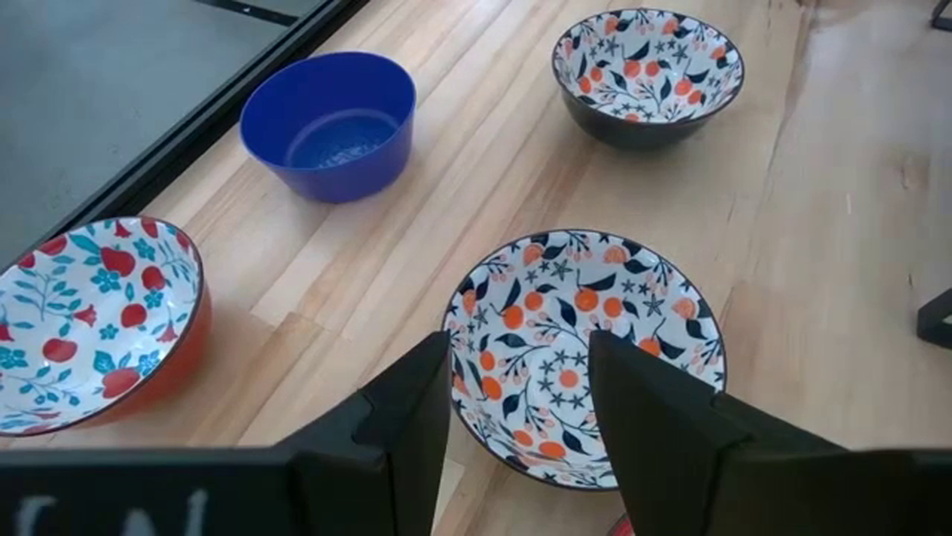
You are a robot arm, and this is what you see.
Across the image, toward the blue bowl at (329, 112), which way does the round floral ceramic bowl at (567, 283) need to go? Left or right? left
Is the blue bowl at (329, 112) to the left or right of the patterned bowl at (646, 64) in the image? left
To get the round floral ceramic bowl at (567, 283) over to the blue bowl at (329, 112), would it have to move closer to the camera or farther from the camera? farther
In the frame, which way do you look from the round floral ceramic bowl at (567, 283) to find the patterned bowl at (646, 64): down or up? up
